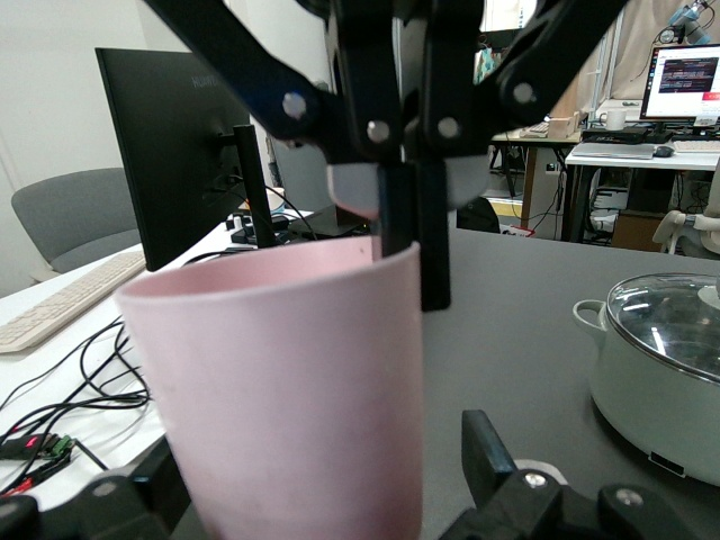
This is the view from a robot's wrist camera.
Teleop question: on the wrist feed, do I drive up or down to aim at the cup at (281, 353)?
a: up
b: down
a
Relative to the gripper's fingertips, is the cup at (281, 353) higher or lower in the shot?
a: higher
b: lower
a
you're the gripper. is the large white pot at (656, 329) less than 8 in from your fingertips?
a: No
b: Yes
a
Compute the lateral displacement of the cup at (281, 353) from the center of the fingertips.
left 0.2 in
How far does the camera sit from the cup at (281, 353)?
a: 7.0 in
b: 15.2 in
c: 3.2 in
c
